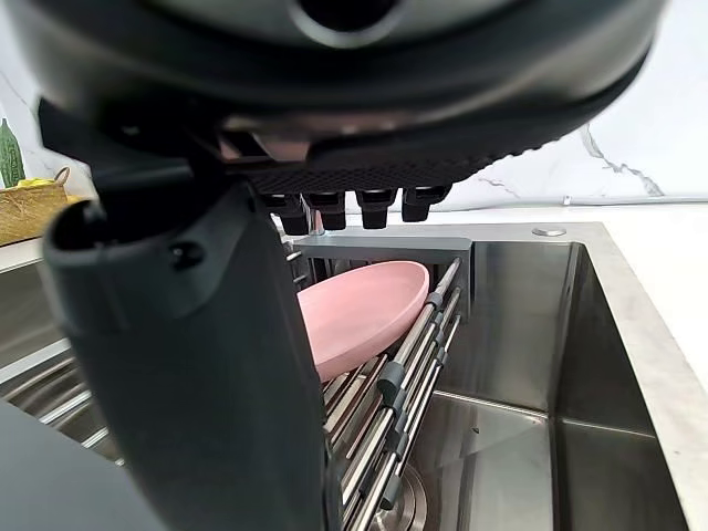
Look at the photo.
<question>Give the depth of the spot at (x=530, y=220) relative to the camera. (in mm) A rough figure will do. Reply in plain English.</question>
<answer>I'd say 393mm.</answer>
<question>Give the depth of the spot at (x=44, y=449) relative to the camera. (in mm) A rough figure will do. Reply in plain English.</question>
<answer>I'd say 140mm.</answer>
<question>Give the depth of the spot at (x=474, y=172) relative to the camera. (in mm) A rough figure will do. Reply in plain English.</question>
<answer>I'd say 70mm.</answer>
<question>Give the depth of the spot at (x=39, y=224) relative to the camera. (in mm) A rough figure will do. Reply in plain English.</question>
<answer>I'd say 740mm.</answer>
<question>Give the depth of the spot at (x=535, y=37) relative to the camera. (in mm) A rough figure will do. Reply in plain English.</question>
<answer>I'd say 41mm.</answer>
<question>Give the depth of the spot at (x=284, y=426) relative to the camera. (in mm) A rough figure will do. Reply in plain English.</question>
<answer>I'd say 65mm.</answer>
